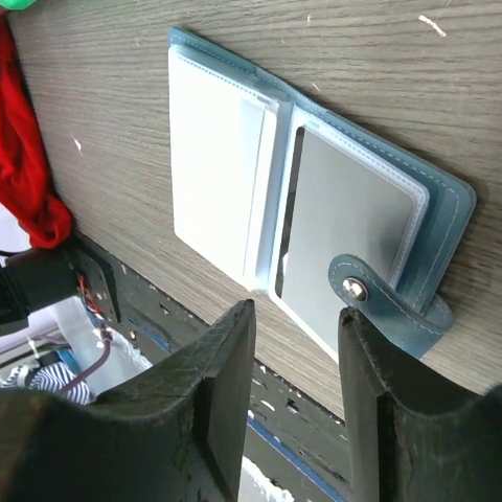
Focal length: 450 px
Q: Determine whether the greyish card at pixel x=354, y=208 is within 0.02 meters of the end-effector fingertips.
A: Nope
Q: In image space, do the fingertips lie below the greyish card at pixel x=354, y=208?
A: Yep
